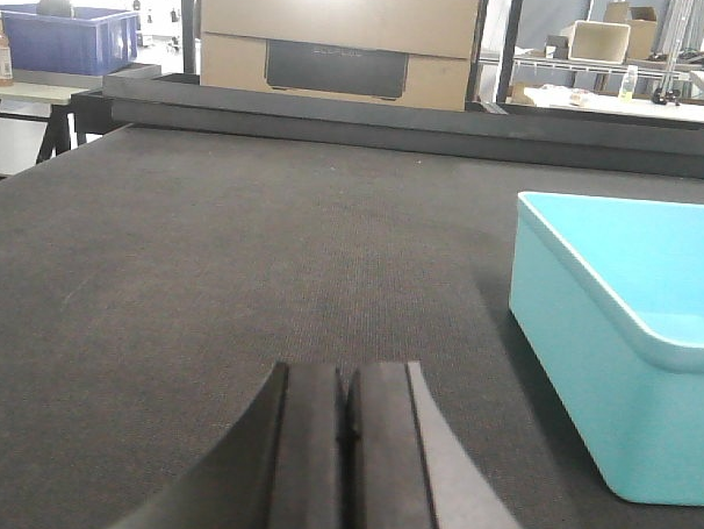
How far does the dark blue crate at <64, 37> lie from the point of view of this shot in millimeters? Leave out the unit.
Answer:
1472
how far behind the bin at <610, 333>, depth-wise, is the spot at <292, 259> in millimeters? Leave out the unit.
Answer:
237
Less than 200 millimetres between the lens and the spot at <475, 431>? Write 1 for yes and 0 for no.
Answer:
0
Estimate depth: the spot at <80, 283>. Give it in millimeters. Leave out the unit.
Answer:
468
